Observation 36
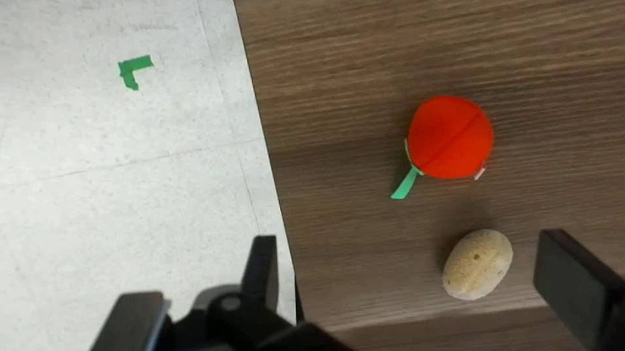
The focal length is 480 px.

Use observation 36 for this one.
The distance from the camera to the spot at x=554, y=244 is 143 mm.
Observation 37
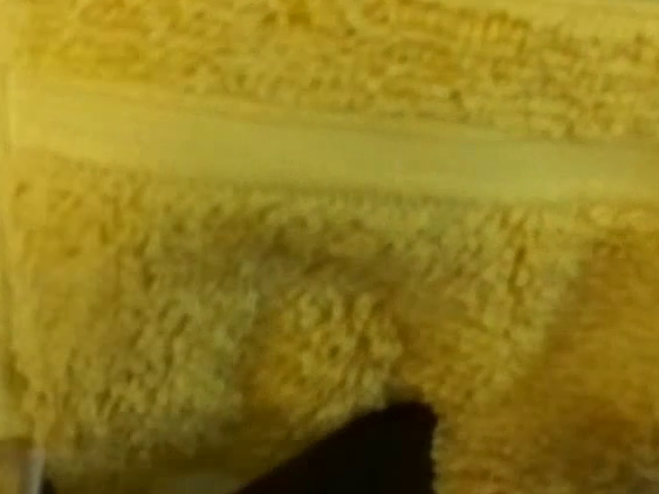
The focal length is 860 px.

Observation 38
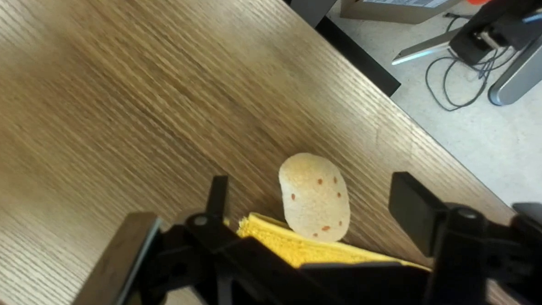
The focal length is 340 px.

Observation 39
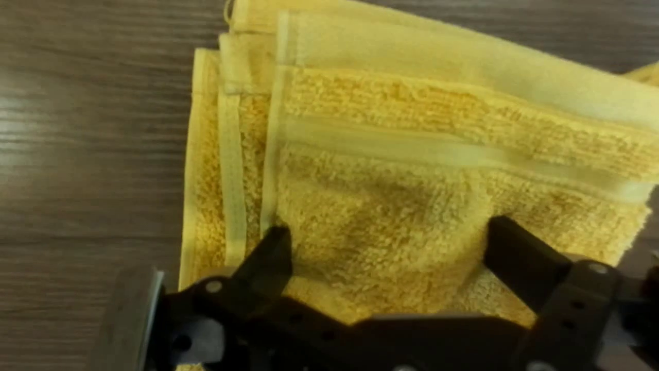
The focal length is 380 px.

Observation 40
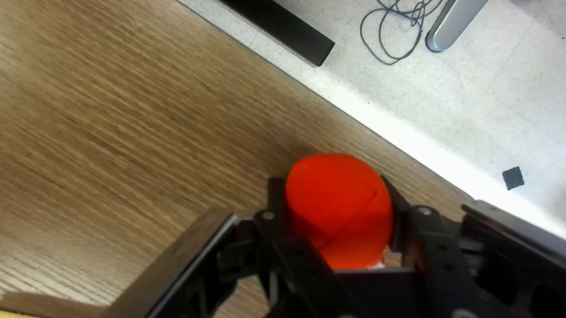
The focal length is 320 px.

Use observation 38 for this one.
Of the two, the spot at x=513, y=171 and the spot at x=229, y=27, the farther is the spot at x=513, y=171.
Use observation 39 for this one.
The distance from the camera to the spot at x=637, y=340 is 105 mm.
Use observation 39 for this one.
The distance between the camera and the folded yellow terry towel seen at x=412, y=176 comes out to 136 mm.
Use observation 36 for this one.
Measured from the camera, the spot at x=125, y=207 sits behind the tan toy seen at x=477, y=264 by 847 mm.
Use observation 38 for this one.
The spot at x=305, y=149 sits 219 mm from the camera.
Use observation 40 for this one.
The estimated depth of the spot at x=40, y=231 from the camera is 166 mm.
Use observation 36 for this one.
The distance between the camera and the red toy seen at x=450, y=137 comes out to 313 mm.
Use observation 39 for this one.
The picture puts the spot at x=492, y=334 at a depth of 88 mm.
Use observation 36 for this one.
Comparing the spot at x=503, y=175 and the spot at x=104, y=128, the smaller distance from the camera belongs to the spot at x=503, y=175.
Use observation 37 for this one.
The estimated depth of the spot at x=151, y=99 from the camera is 115 mm.
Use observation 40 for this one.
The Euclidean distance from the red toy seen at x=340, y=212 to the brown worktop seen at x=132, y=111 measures 109 mm.
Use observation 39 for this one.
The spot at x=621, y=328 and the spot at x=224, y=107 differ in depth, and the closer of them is the spot at x=621, y=328.
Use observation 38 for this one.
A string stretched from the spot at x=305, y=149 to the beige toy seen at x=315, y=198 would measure 37 mm.
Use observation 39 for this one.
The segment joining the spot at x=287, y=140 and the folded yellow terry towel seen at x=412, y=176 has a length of 46 mm.
